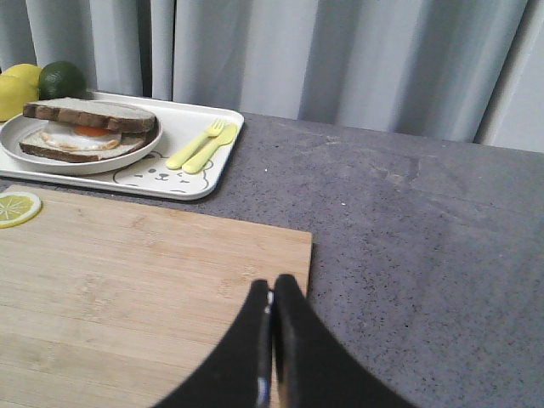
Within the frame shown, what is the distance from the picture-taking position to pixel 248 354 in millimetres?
76

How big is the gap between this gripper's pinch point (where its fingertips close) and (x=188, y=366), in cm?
20.1

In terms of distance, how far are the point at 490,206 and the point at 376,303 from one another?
25.5 centimetres

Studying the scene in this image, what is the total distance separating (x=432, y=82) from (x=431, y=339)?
49.9cm

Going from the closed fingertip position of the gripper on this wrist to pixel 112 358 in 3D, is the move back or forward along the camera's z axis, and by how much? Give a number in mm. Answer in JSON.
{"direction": "forward", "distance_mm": 174}

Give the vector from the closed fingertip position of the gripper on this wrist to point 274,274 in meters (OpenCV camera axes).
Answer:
(0.001, 0.040, 0.254)

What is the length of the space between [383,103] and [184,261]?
0.486 metres

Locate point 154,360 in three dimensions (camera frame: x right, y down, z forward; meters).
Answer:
(-0.079, 0.115, 0.291)

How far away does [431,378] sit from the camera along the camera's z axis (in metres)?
0.317

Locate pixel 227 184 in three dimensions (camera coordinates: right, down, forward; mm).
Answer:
(-53, -13, 527)

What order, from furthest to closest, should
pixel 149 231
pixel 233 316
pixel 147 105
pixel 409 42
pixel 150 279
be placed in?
pixel 147 105 > pixel 409 42 > pixel 149 231 > pixel 150 279 > pixel 233 316

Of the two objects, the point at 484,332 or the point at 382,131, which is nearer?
the point at 484,332

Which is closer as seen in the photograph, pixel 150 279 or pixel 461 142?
pixel 150 279

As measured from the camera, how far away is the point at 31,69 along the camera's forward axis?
25.63 inches

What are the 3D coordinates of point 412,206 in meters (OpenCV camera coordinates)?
(0.176, 0.016, 0.518)

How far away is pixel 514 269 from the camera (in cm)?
43.3

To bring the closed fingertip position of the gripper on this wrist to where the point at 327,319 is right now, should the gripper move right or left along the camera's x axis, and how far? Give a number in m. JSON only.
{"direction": "right", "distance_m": 0.046}

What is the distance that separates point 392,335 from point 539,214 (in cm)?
31.0

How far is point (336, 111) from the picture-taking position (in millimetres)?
759

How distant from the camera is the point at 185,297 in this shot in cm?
34.1

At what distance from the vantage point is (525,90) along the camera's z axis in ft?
2.106

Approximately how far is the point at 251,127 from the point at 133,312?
1.354 ft

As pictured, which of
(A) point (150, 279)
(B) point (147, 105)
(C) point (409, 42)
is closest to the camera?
(A) point (150, 279)

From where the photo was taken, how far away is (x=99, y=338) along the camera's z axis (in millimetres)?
303

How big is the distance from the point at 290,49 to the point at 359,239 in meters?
0.375

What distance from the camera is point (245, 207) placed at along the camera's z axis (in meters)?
0.485
